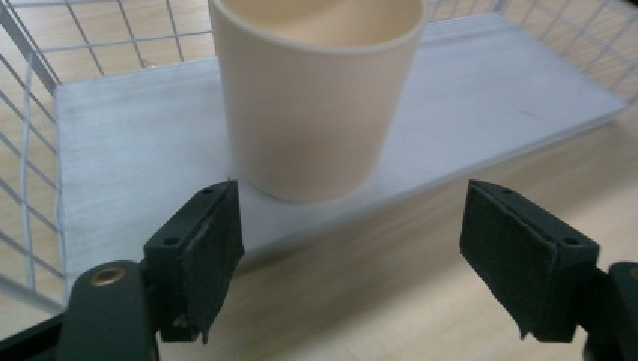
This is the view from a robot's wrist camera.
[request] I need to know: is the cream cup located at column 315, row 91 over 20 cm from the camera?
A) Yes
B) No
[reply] B)
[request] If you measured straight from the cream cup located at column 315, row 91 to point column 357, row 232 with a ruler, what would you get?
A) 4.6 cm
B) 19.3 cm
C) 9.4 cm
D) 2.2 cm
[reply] C)
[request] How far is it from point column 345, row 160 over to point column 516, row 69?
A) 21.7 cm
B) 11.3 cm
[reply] A)
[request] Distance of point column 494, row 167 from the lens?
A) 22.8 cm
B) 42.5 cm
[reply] A)
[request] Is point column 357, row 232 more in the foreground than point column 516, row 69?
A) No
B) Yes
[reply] B)
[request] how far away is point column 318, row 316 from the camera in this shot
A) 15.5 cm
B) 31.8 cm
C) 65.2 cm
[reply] A)
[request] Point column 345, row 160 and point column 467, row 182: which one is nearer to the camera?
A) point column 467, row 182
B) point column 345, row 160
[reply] B)
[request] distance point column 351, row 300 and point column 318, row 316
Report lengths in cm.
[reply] 1.8 cm
